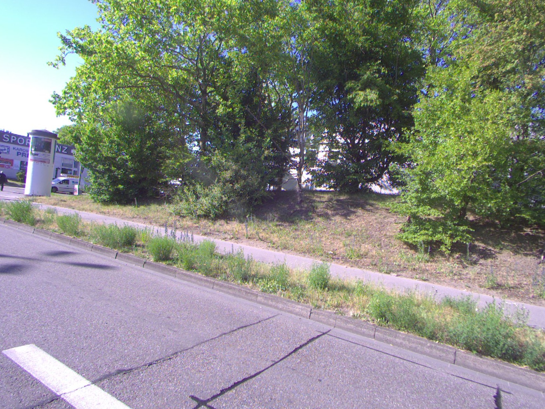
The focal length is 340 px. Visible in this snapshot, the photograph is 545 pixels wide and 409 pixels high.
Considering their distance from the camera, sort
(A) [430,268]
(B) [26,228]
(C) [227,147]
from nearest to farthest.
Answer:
1. (A) [430,268]
2. (B) [26,228]
3. (C) [227,147]

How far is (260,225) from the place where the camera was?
12.8m

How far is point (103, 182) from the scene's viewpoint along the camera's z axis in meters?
16.7

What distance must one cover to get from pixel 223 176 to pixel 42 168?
14195 millimetres

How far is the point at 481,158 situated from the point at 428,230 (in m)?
2.65

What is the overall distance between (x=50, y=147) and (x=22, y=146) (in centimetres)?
3492

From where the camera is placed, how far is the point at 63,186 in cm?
3799

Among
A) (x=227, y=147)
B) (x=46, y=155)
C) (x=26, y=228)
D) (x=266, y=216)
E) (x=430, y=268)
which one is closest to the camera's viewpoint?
(x=430, y=268)

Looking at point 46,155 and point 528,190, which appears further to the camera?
point 46,155

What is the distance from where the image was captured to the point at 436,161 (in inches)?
372

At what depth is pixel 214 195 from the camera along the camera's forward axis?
13.6 m

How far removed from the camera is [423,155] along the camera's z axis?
11.2m

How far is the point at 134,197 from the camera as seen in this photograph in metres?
17.1

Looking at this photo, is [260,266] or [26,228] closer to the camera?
[260,266]

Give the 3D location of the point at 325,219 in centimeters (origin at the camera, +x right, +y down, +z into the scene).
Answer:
(203, 56, 1275)

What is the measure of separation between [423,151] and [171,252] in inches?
310

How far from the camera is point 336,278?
691 centimetres

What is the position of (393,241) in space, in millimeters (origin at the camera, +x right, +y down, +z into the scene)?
(3811, 1127, 10539)

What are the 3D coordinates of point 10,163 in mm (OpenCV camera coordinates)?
(-36503, -5504, 47431)

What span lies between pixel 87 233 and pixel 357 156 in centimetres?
1165

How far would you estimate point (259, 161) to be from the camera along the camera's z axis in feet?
51.8

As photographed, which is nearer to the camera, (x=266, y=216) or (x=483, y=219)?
(x=483, y=219)

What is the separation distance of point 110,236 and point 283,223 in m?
6.29
